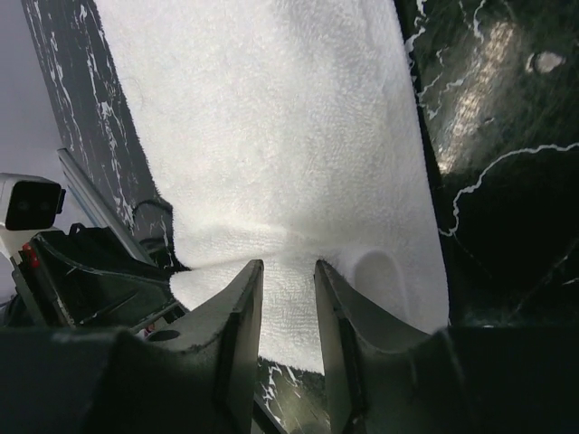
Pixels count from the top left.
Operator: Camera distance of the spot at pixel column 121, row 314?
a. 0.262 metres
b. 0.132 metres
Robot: a
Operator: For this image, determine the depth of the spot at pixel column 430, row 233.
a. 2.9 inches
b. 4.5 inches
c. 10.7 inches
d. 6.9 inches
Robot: b
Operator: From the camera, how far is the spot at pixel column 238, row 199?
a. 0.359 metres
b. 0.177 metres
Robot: b
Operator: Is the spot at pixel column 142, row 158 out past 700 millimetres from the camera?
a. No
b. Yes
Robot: a
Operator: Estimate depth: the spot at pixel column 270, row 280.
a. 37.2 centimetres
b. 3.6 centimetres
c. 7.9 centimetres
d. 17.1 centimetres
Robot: d
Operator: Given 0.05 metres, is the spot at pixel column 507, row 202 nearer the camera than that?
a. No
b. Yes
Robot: a
